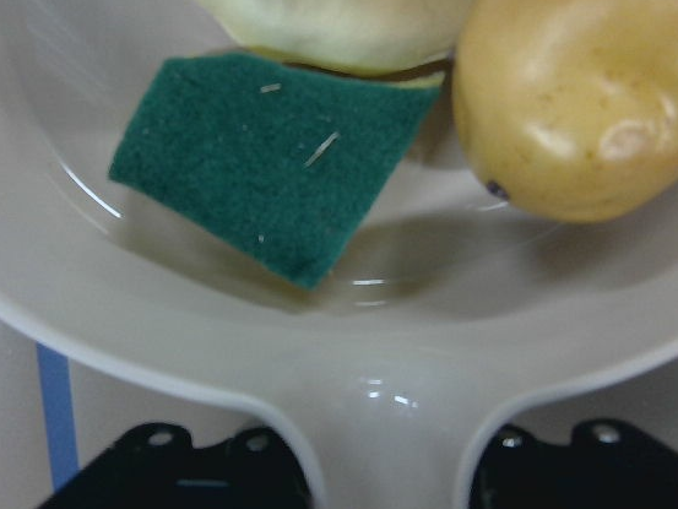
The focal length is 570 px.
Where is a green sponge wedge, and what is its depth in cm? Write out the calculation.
Position in the image: (274, 153)
Edge pixels: (164, 63), (382, 188)
Size in the image = √((382 − 164)² + (188 − 63)²) = 251 px
Physical size ≈ 6.5 cm
Depth = focal length × physical size ÷ size in the image = 570 × 6.5 ÷ 251 = 14.8 cm
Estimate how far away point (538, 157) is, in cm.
12.7
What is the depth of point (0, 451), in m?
0.194
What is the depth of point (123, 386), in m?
0.190
